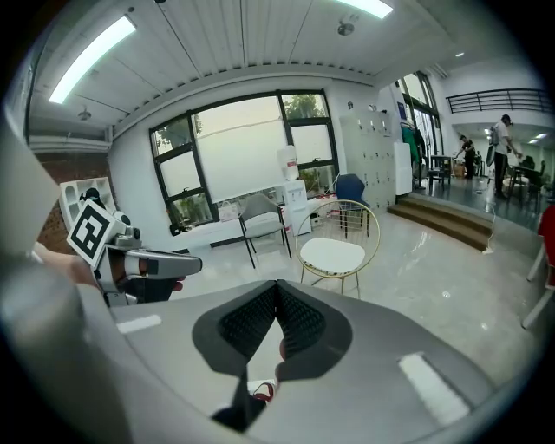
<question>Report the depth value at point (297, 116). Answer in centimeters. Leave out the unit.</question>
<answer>209</answer>
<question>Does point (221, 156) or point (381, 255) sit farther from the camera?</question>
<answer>point (221, 156)</answer>
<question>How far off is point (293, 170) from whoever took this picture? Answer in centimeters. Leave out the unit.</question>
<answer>178</answer>
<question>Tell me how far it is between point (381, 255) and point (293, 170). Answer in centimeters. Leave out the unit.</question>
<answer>153</answer>
